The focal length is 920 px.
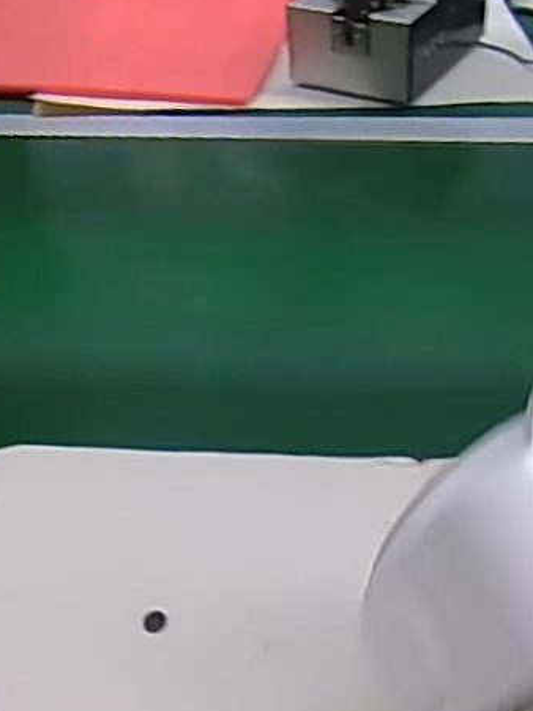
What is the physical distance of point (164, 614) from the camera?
41.7 centimetres

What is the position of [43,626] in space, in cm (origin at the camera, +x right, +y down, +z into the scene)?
(-9.7, 11.8, 41.6)

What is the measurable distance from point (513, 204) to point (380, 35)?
62.6 cm

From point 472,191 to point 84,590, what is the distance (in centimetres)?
107.6

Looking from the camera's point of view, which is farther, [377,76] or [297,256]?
[297,256]

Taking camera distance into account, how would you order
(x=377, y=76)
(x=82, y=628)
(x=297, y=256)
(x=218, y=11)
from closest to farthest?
1. (x=82, y=628)
2. (x=377, y=76)
3. (x=218, y=11)
4. (x=297, y=256)

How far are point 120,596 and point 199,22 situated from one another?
0.771m

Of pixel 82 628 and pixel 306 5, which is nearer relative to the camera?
pixel 82 628

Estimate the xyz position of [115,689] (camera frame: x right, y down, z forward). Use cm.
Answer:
(-6.2, 13.7, 39.6)

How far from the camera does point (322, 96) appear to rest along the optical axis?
843 mm

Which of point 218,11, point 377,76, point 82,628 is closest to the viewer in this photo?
point 82,628

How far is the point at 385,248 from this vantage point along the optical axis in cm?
142.3

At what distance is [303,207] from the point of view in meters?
1.400

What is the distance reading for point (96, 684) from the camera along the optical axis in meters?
0.397

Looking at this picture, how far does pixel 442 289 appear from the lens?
1419mm

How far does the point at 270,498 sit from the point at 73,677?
0.117m

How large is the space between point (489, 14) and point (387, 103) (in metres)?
0.187

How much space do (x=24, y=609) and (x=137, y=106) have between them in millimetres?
562

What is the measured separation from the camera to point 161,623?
0.415 m

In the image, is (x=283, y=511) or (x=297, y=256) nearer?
(x=283, y=511)

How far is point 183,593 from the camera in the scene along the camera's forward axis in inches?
16.71

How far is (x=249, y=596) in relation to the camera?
0.420 meters

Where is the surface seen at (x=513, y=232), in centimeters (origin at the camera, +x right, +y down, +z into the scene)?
(37.0, -18.5, 135.5)
